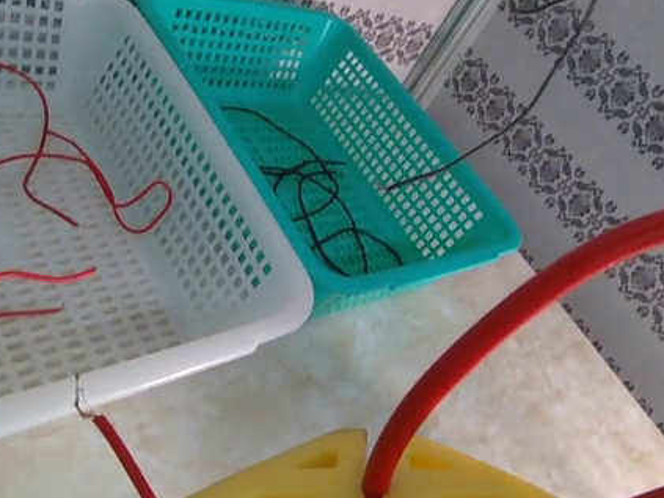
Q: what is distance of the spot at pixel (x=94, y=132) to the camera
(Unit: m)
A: around 0.527 meters
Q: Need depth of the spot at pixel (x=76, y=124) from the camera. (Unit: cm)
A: around 53.5 centimeters
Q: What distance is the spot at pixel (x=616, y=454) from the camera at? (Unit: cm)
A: around 59.8 centimeters
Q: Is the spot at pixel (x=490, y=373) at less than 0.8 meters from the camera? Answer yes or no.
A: yes
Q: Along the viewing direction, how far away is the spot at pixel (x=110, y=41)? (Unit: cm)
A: around 51.4 centimeters
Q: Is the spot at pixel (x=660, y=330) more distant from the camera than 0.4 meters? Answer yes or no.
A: yes
